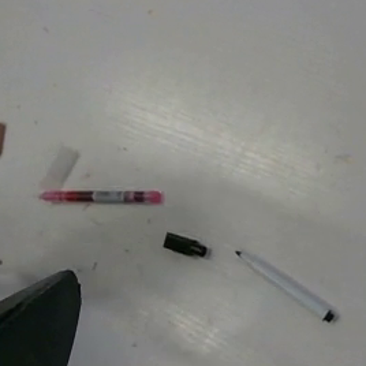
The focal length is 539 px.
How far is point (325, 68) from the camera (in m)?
0.406
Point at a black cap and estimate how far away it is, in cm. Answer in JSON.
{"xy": [187, 243], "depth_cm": 41.9}
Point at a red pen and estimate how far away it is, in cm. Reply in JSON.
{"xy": [102, 195], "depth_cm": 45.0}
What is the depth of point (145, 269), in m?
0.439
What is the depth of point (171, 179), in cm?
43.9
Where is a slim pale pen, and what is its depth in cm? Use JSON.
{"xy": [285, 284], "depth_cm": 40.0}
